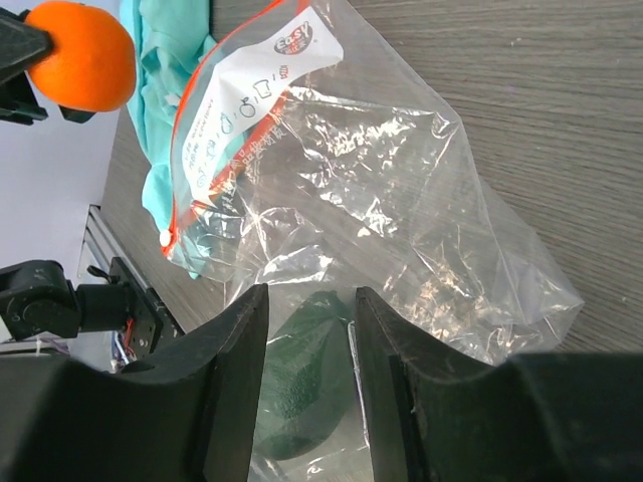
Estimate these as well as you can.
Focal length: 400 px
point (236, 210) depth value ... 0.24 m
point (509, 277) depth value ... 0.18 m
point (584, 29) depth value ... 0.17 m
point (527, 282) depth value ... 0.18 m
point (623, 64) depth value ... 0.16 m
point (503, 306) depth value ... 0.18 m
